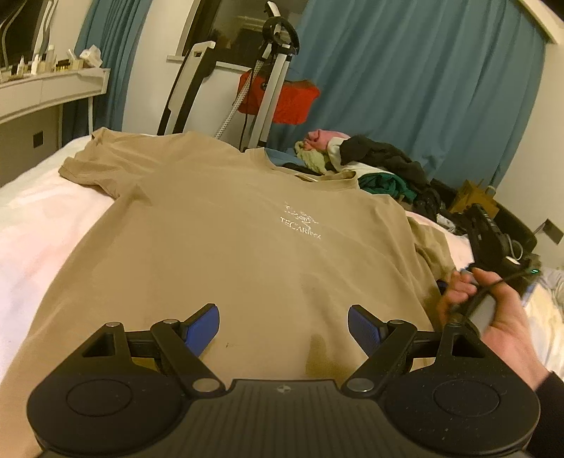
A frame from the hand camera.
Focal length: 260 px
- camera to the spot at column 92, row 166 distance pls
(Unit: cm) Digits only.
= 28.8
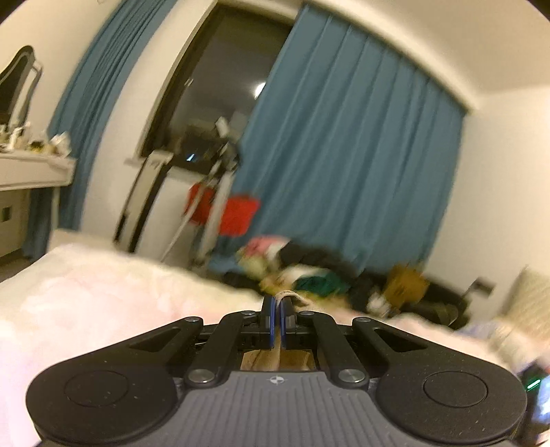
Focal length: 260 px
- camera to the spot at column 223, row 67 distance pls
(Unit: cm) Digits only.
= 162.7
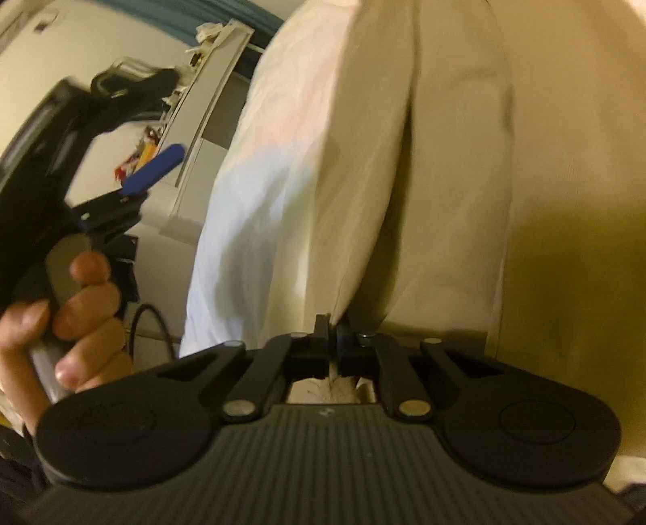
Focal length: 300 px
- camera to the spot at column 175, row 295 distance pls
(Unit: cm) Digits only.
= 125.9
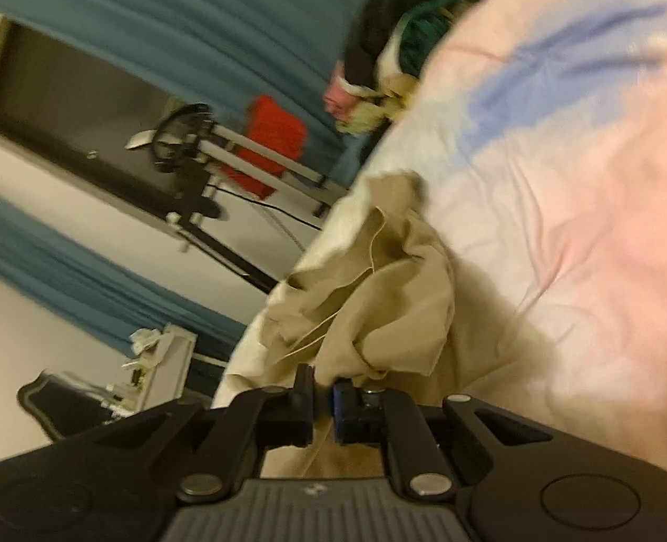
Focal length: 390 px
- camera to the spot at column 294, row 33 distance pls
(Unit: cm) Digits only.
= 134.4
